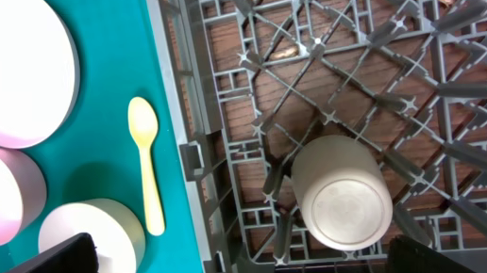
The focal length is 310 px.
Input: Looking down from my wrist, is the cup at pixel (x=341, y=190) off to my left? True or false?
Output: False.
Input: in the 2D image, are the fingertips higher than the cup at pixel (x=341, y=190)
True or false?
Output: False.
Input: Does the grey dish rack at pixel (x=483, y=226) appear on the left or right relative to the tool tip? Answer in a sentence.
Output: The side of the gripper that the grey dish rack at pixel (x=483, y=226) is on is the right.
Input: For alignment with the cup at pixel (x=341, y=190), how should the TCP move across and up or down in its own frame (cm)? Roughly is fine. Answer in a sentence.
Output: Aligning the claw with the cup at pixel (x=341, y=190) in the gripper frame takes 6 centimetres right and 4 centimetres down.
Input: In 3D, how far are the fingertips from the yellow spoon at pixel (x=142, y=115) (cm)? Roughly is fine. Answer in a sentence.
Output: Measured from the fingertips, the yellow spoon at pixel (x=142, y=115) is 26 centimetres away.
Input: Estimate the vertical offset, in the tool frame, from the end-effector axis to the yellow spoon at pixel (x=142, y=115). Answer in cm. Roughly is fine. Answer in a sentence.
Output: For the arm to point straight at the yellow spoon at pixel (x=142, y=115), its up/down shift in the gripper's own frame is 4 centimetres down.
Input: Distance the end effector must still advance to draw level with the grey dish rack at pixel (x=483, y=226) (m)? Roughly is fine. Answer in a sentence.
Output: Counting only the direction the gripper points, the grey dish rack at pixel (x=483, y=226) is ahead of the jaw tips by 0.11 metres.
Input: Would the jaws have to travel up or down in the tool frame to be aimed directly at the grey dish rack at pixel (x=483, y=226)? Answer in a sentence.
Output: In the end effector's frame, the vertical direction toward the grey dish rack at pixel (x=483, y=226) is down.
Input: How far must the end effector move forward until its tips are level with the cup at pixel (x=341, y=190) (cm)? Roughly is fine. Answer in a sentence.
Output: Only counting the approach direction, the cup at pixel (x=341, y=190) is forward of the fingertip plane by 9 centimetres.
